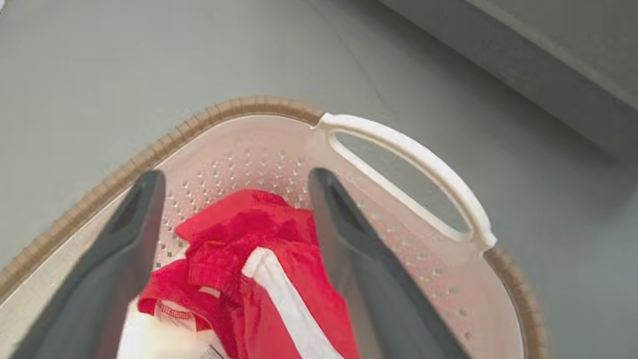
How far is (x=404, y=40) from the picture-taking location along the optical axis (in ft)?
1.545

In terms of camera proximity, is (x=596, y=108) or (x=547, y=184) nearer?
(x=596, y=108)

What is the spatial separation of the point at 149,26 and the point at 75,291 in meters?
0.442

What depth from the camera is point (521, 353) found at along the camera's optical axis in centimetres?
20.9

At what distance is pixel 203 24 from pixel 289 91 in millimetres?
140

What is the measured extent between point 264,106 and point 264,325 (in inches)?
5.07

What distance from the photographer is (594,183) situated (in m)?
0.429

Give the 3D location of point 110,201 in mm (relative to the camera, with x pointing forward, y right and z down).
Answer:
(196, -115, 13)

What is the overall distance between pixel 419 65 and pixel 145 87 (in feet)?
1.036

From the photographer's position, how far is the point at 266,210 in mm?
285

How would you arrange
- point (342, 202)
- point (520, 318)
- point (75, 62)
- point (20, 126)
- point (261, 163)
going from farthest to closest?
point (75, 62) > point (20, 126) > point (261, 163) > point (520, 318) > point (342, 202)

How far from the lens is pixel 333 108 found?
42.0cm

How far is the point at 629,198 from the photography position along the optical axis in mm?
428

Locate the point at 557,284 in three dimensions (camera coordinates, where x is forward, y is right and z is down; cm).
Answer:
(38.1, 21.0, 9.3)

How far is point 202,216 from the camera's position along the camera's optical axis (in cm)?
28.6

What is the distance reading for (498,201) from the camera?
40.5 cm

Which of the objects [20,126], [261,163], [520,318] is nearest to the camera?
[520,318]

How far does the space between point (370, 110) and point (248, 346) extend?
0.926 ft

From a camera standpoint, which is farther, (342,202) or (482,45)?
(482,45)

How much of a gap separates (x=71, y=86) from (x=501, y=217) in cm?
46.5

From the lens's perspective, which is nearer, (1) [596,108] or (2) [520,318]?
(2) [520,318]

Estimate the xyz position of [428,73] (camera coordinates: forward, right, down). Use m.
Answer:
(0.456, 0.124, -0.122)

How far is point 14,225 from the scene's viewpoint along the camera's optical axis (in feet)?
1.030
